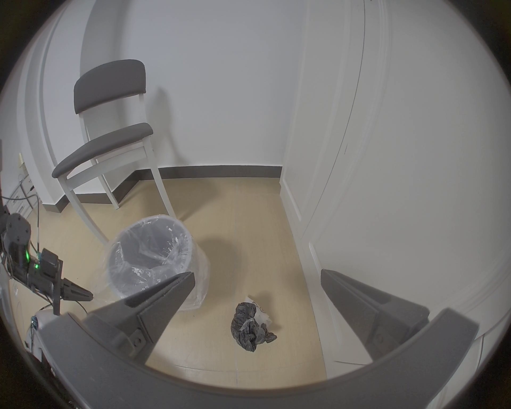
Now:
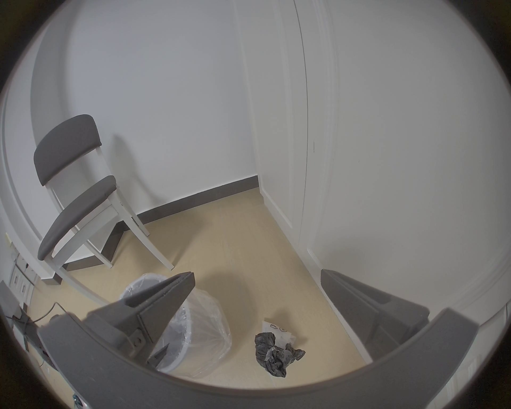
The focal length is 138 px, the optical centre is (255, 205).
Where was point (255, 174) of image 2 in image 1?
[280, 165]
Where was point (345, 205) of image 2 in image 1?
[357, 207]
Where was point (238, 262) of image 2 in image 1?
[240, 238]
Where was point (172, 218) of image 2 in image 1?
[189, 181]
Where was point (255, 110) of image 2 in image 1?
[300, 105]
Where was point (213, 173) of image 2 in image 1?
[241, 151]
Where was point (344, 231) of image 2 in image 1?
[350, 230]
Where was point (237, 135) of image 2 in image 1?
[274, 123]
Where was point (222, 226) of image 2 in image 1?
[234, 202]
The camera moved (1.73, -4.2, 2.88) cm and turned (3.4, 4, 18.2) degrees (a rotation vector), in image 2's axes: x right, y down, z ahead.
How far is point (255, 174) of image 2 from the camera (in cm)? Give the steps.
Same point in image 1: (280, 165)
Lens distortion: small
Corrected for the turn = (280, 165) rotated by (-3.4, -4, -18.2) degrees = (258, 170)
Parallax in y = 170 - 174 = -4 px, too small to triangulate
Depth by eye ≈ 92.4 cm
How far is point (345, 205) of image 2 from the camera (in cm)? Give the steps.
Same point in image 1: (357, 207)
Lens distortion: too large to triangulate
Depth by eye ≈ 21.0 cm
